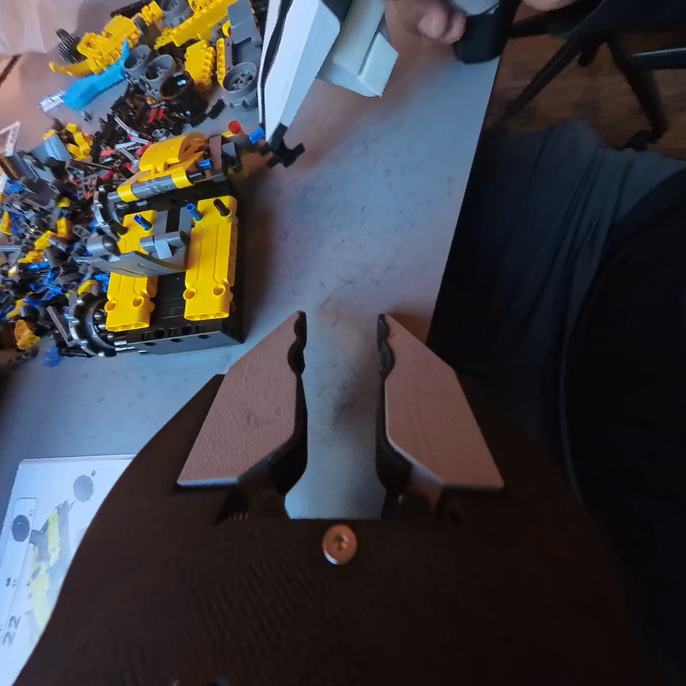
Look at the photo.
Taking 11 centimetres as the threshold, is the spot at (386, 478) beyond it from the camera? No
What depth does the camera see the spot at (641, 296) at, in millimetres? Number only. 157
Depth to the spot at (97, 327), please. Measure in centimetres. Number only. 17.0
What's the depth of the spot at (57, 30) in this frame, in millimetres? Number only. 331
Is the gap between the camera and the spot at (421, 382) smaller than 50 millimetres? No
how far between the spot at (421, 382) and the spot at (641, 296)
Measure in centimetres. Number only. 15.8
